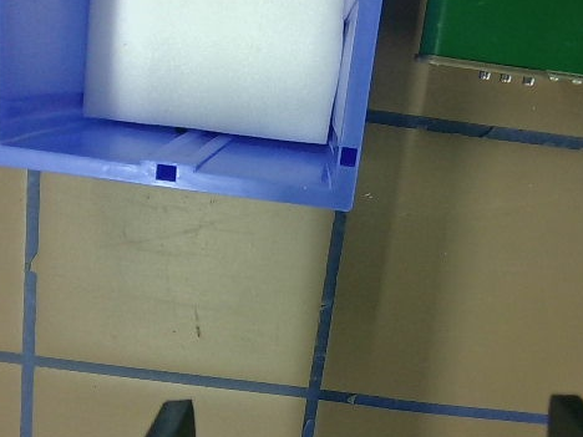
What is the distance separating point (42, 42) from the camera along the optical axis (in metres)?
0.339

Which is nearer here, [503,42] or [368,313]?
[503,42]

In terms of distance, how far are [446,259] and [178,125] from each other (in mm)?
230

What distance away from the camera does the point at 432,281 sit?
46.1 centimetres

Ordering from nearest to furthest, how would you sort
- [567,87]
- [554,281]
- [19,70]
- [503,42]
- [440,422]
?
[19,70] < [503,42] < [567,87] < [554,281] < [440,422]

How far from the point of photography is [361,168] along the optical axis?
0.441m

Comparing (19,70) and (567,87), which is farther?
(567,87)

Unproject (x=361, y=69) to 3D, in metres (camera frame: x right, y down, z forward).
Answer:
(0.036, -0.076, 0.289)

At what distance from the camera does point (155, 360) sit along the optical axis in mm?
494

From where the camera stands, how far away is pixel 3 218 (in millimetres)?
469

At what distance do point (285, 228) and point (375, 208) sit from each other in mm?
72

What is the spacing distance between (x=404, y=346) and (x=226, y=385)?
0.505ft

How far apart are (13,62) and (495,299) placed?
0.377m

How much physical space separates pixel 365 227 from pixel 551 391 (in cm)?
21.5

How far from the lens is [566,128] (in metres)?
0.423

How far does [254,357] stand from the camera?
48.8 cm

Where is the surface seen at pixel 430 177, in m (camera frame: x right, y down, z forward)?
(0.107, -0.032, 0.439)

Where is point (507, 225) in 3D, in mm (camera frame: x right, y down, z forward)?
(170, 6, 445)

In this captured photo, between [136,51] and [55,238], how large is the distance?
0.565 feet

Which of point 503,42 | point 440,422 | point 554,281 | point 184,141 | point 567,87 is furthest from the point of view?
point 440,422

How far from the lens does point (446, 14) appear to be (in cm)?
34.1

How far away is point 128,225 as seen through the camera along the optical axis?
0.465m
